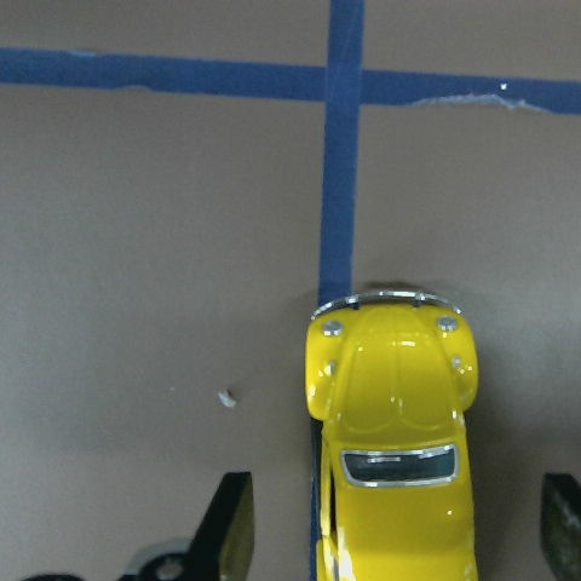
<question>Give me the in-plane correction for aiming the gripper at the yellow beetle car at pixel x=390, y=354. (Unit: inches)</question>
<answer>0.1 in left, then 1.7 in up</answer>
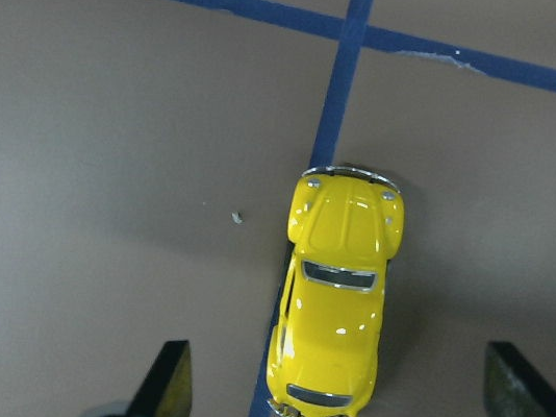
<question>Give me the in-plane correction for aiming the gripper at the yellow beetle car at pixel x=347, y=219. (Unit: inches)</question>
<answer>0.3 in right, then 1.5 in up</answer>
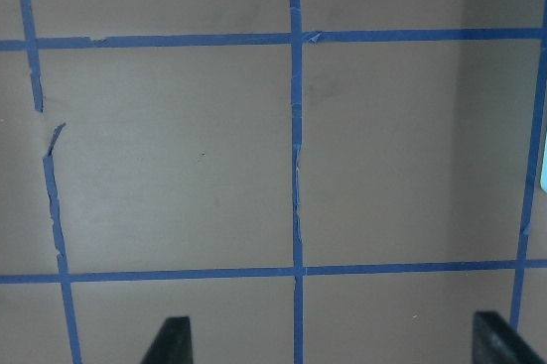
<question>Give me the in-plane correction for aiming the gripper at the blue tape grid at pixel x=545, y=34. (Unit: inches)</question>
<answer>8.8 in right, then 5.6 in up</answer>
